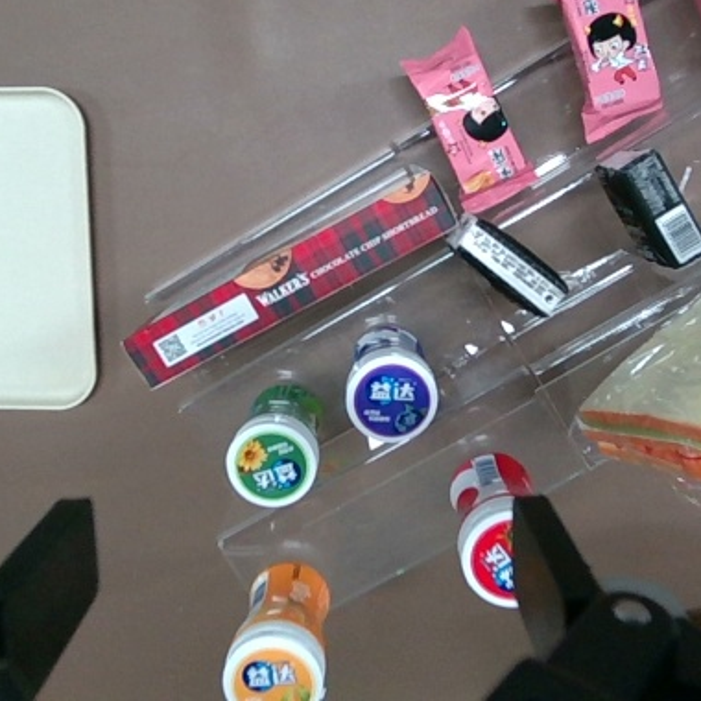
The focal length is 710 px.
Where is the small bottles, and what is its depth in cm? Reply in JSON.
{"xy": [301, 593], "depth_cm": 42.6}
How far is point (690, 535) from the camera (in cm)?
59.9
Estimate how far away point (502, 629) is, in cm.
61.5
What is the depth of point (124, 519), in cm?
61.4
